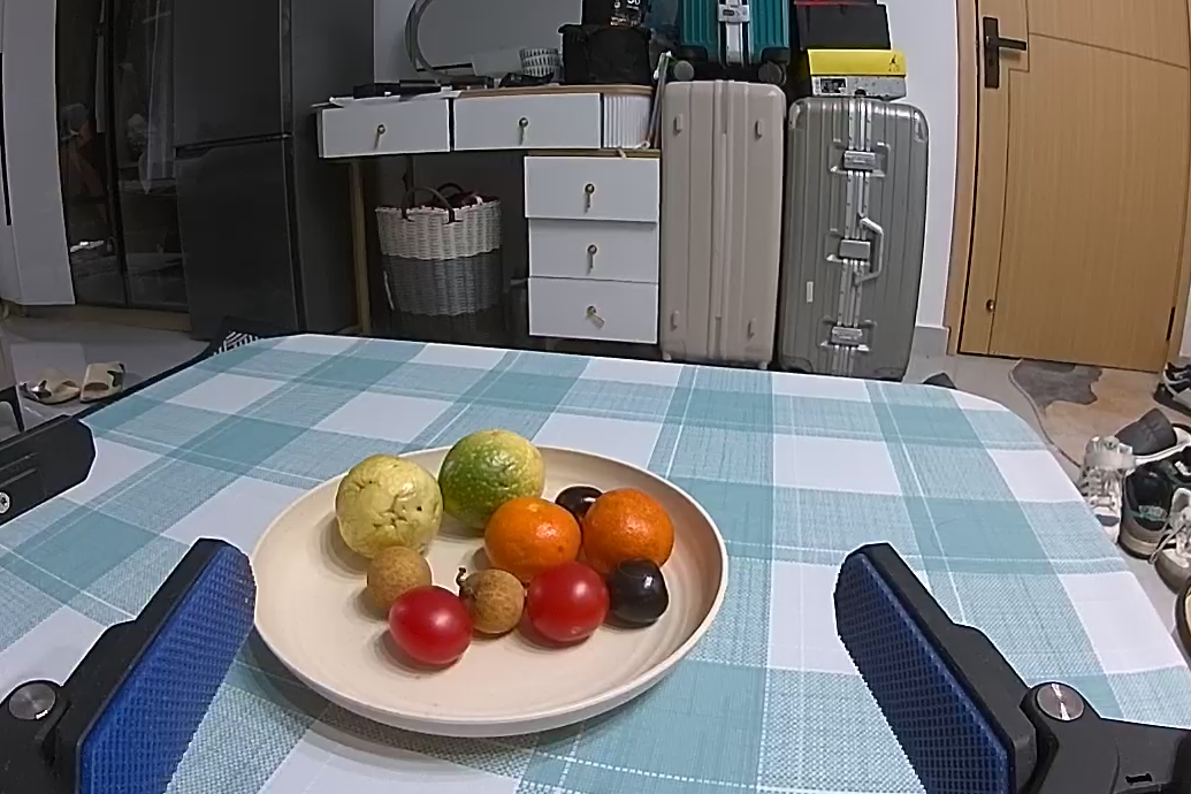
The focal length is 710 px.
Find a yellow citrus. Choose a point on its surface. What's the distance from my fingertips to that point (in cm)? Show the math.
Where the fingertips would meet: pixel (550, 550), depth: about 12.9 cm
Yellow citrus: pixel (389, 506), depth: about 29.8 cm
Forward = object depth - fingertip depth = 29.8 - 12.9 = 16.9 cm
Right of the fingertips: about -6.9 cm
Down from the fingertips: about 2.9 cm
Total distance = sqrt(forward^2 + right^2 + down^2) = sqrt(16.9^2 + (-6.9)^2 + 2.9^2) = 18.5 cm
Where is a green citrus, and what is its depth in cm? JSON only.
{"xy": [493, 478], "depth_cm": 32.8}
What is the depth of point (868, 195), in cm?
173.8
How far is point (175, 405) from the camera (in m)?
0.475
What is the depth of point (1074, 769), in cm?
4.9
